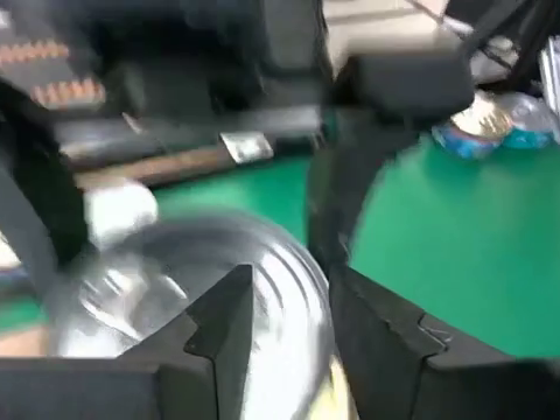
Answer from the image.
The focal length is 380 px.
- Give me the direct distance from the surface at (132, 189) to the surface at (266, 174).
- 15.7 cm
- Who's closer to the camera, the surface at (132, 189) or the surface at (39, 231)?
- the surface at (39, 231)
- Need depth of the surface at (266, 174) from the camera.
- 45.7 cm
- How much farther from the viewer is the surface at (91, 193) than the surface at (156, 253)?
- 24.9 cm
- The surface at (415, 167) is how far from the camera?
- 48.9 cm
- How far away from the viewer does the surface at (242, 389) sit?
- 8.3 cm
